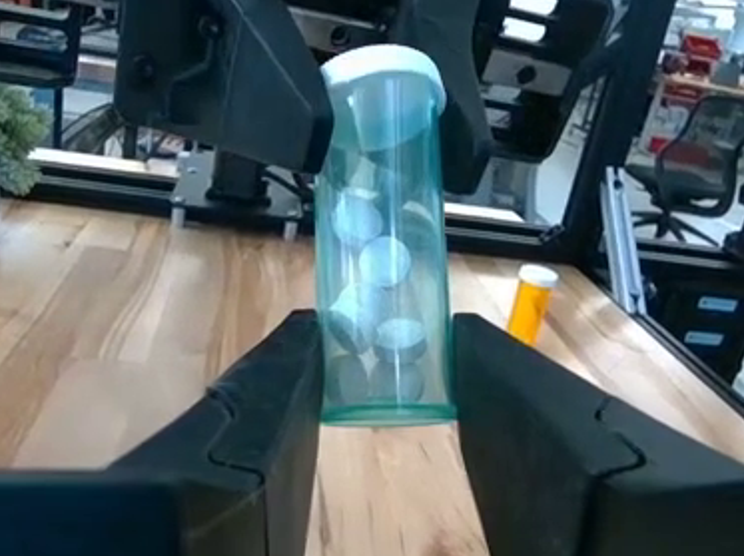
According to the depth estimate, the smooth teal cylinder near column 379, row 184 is 11.3 centimetres from the camera.
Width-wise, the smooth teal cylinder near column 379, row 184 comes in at 2.3 centimetres.
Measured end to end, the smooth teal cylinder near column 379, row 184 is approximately 6.5 centimetres.
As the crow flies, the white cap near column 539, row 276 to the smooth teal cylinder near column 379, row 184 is 39.1 centimetres.
